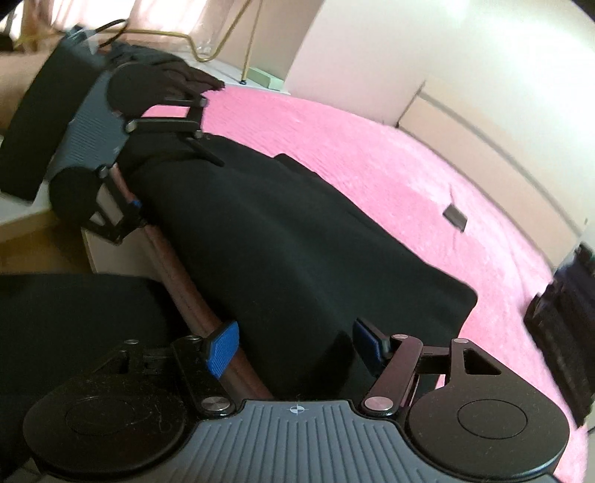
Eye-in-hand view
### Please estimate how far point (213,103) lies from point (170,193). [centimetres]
~47.1 centimetres

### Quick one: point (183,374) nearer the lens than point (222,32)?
yep

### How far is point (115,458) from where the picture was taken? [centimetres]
~3.4 centimetres

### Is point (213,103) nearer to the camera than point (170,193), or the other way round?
point (170,193)

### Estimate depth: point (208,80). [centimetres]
~63.3 centimetres

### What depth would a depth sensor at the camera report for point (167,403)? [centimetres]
~5.5 centimetres

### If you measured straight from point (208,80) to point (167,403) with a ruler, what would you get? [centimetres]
~82.3 centimetres

